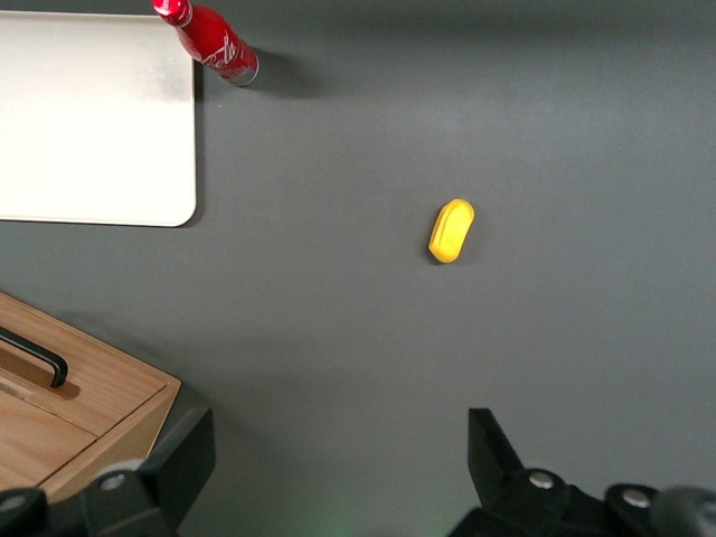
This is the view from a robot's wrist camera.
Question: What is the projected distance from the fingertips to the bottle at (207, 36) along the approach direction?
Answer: about 12.0 inches

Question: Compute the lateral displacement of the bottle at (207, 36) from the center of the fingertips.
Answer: left 5.8 inches

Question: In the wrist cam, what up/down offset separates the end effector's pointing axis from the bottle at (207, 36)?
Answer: up 9.8 inches

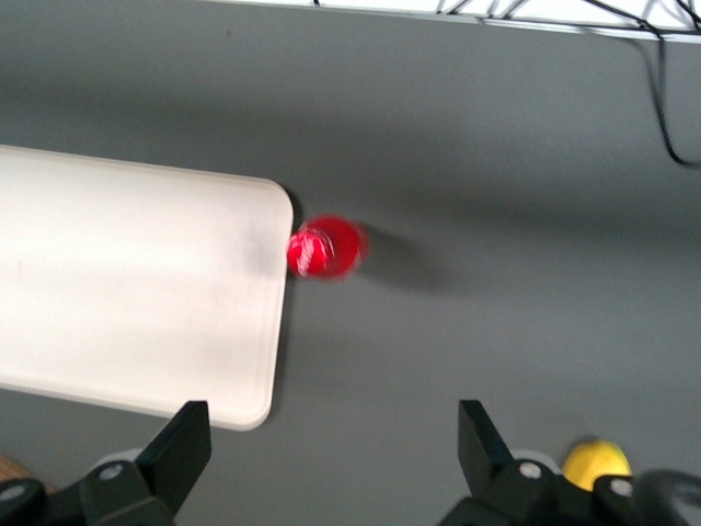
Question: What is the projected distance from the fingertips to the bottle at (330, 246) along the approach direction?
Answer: about 5.2 inches

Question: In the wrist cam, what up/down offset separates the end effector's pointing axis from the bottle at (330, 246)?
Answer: up 1.9 inches

